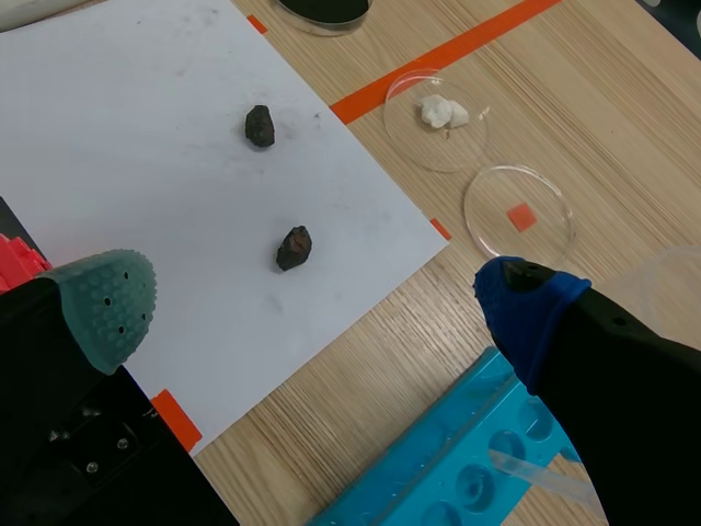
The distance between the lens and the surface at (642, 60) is 17.1 inches.
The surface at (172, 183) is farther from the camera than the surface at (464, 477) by 1.9 inches.
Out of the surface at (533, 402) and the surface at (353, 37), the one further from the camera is the surface at (353, 37).
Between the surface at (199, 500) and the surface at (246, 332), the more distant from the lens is the surface at (246, 332).
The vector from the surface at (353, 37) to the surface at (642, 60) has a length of 12.1 inches.
